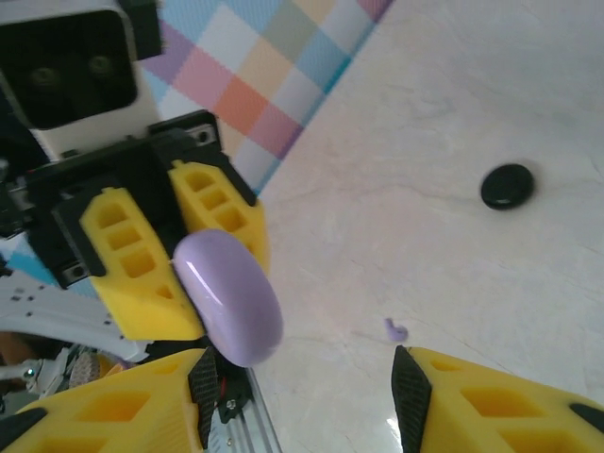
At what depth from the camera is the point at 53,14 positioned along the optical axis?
0.108 meters

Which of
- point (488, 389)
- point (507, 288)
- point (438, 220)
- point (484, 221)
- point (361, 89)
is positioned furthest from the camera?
point (361, 89)

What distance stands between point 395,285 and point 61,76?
0.381 meters

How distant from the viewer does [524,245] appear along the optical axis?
0.342 meters

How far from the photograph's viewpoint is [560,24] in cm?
41.4

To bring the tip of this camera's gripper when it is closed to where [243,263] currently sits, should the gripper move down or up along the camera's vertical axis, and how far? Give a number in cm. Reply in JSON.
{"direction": "up", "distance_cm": 2.4}

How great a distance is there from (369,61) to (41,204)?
65.8 centimetres

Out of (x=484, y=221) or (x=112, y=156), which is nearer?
(x=112, y=156)

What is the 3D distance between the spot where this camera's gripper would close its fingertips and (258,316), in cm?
2.5

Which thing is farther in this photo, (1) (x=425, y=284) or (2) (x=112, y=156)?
(1) (x=425, y=284)

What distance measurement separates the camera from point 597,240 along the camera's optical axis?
30.0 centimetres

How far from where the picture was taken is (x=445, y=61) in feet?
1.731

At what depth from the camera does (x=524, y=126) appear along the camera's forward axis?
0.392 m

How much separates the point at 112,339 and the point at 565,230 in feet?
1.758

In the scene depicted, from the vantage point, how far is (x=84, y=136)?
0.163 m

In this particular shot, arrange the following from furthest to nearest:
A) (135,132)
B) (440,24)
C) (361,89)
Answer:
(361,89), (440,24), (135,132)

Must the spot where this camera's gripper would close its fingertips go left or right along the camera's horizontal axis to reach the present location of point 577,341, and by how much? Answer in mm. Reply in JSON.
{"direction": "right", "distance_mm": 214}

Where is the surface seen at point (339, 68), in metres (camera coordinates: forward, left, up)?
(0.798, -0.090, 0.344)

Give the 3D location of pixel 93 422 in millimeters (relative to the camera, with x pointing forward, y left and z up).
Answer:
(59, 33, -31)

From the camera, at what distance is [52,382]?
125.0 cm

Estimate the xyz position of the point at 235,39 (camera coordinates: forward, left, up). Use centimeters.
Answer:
(69.4, 11.7, 35.5)

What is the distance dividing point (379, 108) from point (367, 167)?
11.4 centimetres

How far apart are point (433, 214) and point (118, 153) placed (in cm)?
36.2

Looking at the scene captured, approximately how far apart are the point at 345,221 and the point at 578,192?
0.930 feet

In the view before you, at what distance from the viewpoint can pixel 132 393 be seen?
69mm

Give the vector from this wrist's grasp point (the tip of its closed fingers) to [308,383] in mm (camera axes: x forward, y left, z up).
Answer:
(374, -12, -162)

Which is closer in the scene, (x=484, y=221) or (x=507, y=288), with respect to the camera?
(x=507, y=288)
